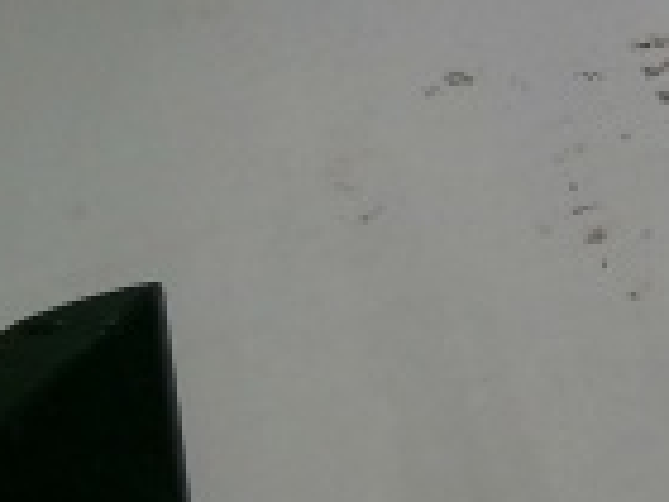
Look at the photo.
Q1. Depth of the surface at (461, 399) from the viewer?
A1. about 285 mm

Q2. Depth of the surface at (571, 184) from the viewer?
A2. about 317 mm

Q3. Depth of the surface at (21, 26) from the viewer?
A3. about 381 mm

Q4. Depth of the surface at (126, 93) from the viewer?
A4. about 360 mm

